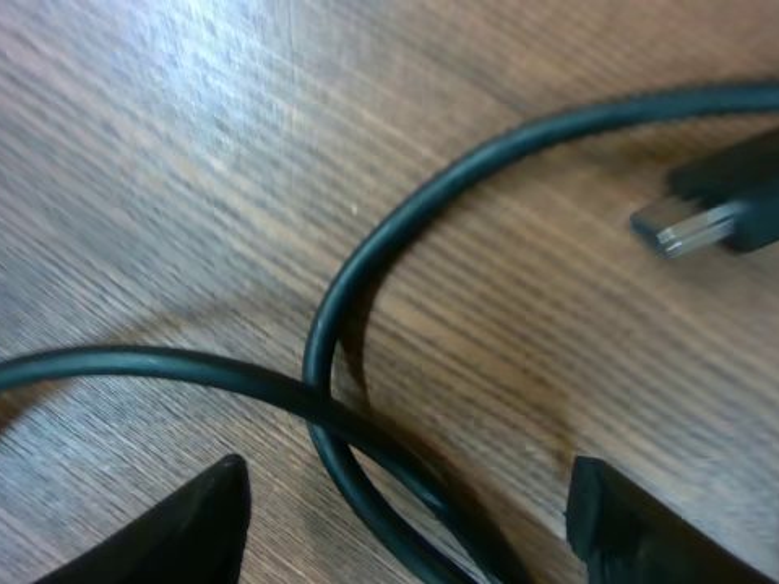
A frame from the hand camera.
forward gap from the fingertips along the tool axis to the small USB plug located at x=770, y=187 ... 19 millimeters
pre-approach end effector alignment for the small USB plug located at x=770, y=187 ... 62 millimeters to the right / 50 millimeters up
